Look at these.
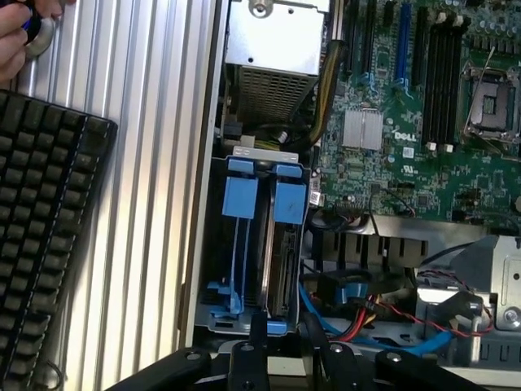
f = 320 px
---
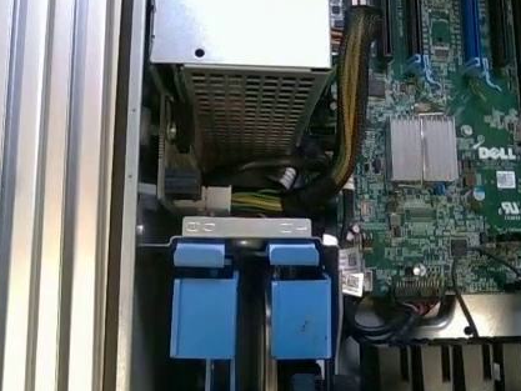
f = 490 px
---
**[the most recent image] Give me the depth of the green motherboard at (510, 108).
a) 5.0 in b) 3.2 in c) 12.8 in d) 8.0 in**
c

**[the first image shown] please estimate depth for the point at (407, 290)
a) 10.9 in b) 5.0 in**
a

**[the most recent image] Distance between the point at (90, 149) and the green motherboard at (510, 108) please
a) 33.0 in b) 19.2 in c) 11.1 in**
c

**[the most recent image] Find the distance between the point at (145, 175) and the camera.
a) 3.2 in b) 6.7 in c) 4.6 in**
b

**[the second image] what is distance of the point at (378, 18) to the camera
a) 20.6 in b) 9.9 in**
b

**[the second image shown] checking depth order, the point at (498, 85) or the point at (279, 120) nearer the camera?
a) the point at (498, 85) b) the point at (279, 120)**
b

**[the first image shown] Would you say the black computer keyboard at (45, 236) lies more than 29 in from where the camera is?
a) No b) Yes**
a

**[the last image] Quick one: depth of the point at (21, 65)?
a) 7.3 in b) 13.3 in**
b

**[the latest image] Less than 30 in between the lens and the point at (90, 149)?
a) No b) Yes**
b

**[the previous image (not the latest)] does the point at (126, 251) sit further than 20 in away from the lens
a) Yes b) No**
b

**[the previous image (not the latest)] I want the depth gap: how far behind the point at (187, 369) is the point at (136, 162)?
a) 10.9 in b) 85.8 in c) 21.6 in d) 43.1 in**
a

